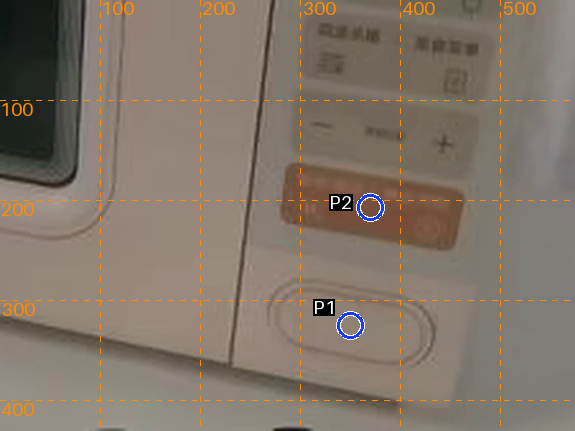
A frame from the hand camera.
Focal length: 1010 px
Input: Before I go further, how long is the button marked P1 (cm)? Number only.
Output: 5.6
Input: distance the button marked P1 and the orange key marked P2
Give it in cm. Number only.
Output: 4.6
